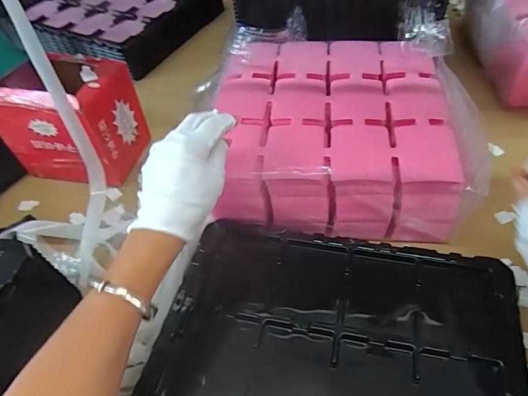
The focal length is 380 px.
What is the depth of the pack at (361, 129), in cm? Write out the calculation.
Opposite edges: (194, 109), (478, 109)
Physical size: about 41.2 cm
Size in pixels = 478 - 194 = 284 px
Depth = focal length * physical size / size in pixels = 380 * 41.2 / 284 = 55.1 cm
